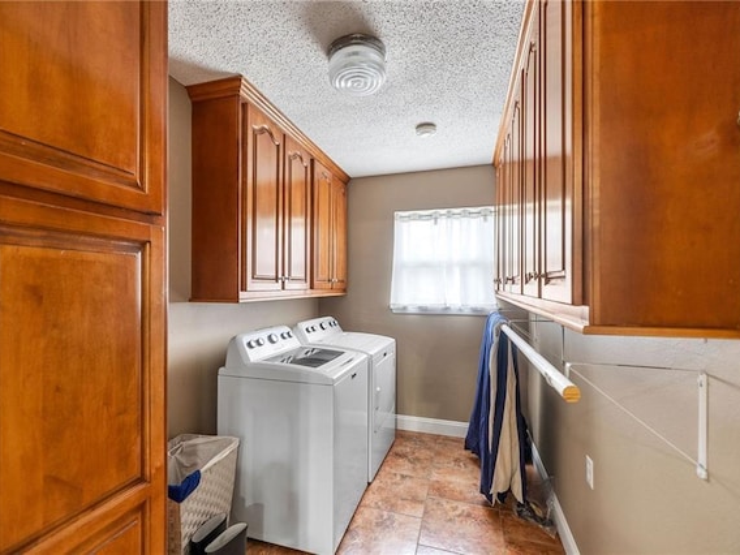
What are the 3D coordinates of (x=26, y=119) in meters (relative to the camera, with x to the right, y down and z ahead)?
(-0.62, -0.28, 0.62)

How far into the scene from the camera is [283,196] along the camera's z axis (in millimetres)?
2230

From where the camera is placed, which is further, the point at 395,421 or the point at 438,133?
the point at 395,421

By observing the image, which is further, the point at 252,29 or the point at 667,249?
the point at 252,29

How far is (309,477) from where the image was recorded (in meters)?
1.84

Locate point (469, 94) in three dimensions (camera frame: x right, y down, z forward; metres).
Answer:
(0.53, -0.98, 1.95)

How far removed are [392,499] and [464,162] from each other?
8.61 ft

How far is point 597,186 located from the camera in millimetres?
798

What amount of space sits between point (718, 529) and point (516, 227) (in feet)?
3.99

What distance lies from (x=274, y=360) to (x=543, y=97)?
1.82 meters

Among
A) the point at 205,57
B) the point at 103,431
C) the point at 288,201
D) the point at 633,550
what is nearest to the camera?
the point at 103,431

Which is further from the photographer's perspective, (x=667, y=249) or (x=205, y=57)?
(x=205, y=57)

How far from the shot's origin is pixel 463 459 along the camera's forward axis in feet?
9.39

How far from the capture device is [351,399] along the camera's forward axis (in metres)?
2.08

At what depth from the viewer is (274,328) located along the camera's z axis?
7.83ft

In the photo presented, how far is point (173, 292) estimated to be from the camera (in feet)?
5.97

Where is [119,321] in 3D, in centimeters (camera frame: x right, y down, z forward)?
(-58, 10, 80)

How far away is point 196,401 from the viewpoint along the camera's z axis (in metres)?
1.98

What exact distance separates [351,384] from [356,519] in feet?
2.63

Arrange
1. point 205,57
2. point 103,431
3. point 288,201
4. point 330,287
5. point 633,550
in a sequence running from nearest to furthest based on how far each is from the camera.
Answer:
point 103,431, point 633,550, point 205,57, point 288,201, point 330,287

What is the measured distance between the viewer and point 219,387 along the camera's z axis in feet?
6.50

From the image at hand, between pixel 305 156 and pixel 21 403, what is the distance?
2.21 meters

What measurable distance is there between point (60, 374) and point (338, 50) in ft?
4.86
